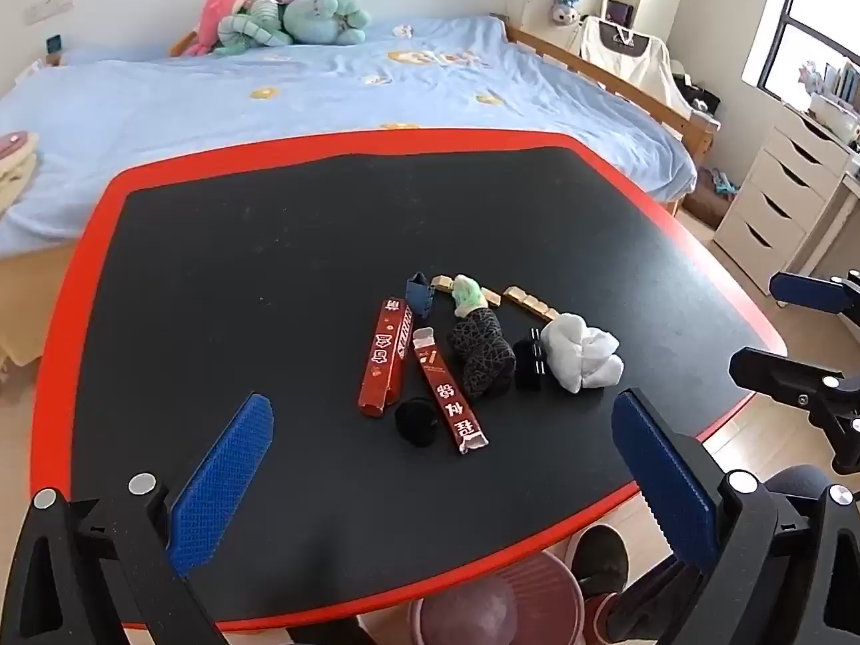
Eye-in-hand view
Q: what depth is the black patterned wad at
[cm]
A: 26.3 centimetres.
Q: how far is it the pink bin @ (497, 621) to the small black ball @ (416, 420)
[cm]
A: 51.9 centimetres.
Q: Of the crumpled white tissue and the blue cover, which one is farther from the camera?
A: The blue cover.
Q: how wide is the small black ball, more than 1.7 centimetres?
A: Yes.
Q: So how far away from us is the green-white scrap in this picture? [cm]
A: 31.9 centimetres.
